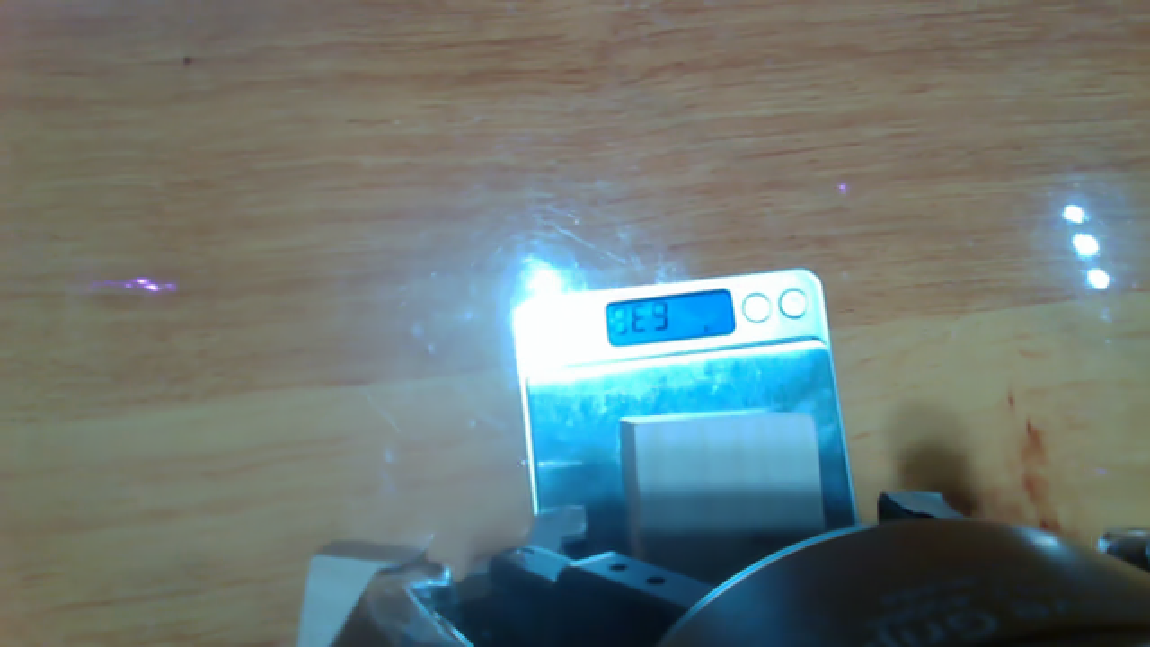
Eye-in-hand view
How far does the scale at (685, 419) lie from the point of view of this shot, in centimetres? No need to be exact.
Approximately 22 cm
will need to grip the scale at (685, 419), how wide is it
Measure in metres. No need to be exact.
Approximately 0.10 m
